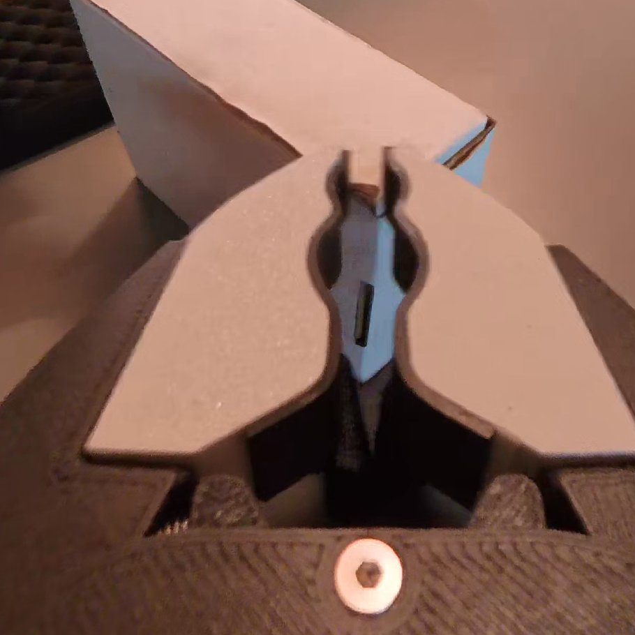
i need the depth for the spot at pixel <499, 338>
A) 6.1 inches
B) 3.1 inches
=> B)
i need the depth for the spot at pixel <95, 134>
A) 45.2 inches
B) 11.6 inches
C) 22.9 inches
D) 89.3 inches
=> B)
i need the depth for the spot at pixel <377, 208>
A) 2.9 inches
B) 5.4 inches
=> B)
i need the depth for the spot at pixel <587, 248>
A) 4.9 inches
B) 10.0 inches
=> B)
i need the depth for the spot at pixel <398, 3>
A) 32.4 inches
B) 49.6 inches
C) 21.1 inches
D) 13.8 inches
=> D)
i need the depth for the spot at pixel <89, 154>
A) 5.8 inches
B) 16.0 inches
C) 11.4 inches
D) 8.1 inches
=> C)
